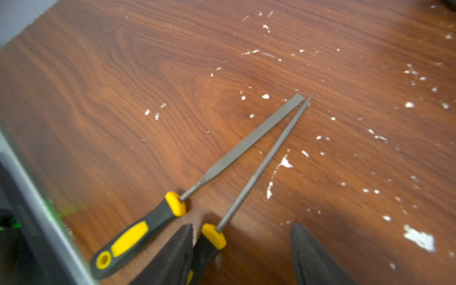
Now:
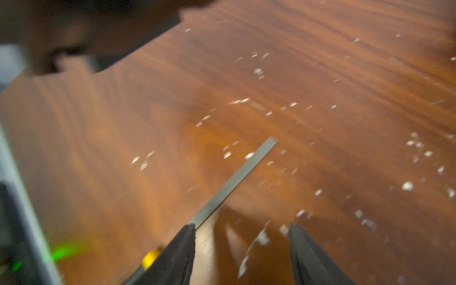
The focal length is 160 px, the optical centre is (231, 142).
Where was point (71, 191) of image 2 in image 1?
[76, 149]
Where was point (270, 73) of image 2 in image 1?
[276, 27]
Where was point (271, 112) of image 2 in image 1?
[281, 59]
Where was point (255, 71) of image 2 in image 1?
[263, 27]
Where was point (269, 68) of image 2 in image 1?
[275, 23]
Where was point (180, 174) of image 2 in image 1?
[197, 119]
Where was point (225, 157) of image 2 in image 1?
[242, 99]
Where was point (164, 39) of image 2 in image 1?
[167, 6]
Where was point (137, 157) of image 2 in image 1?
[149, 110]
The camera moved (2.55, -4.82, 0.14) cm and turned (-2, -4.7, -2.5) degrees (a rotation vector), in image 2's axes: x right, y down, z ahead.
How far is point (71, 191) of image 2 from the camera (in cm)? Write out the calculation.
In image 1: (76, 149)
Lens distortion: small
Corrected for the turn = (76, 149) rotated by (2, 4.7, 2.5) degrees = (100, 137)
Shift in y = 137 - 191 = -54 px
Pixels from centre = 137 - 142 = -5 px
Depth = (focal length * move down - pixels from centre * move ahead) / shift = (160 * (-4.82) - (-5) * 0.14) / (-54) = (-771.2 - (-0.7)) / (-54) = -770.5 / (-54) = 14.3 cm
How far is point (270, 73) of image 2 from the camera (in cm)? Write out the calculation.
In image 1: (276, 27)
Lens distortion: small, but non-square pixels can throw off triangulation
Depth by eye ~ 14.6 cm
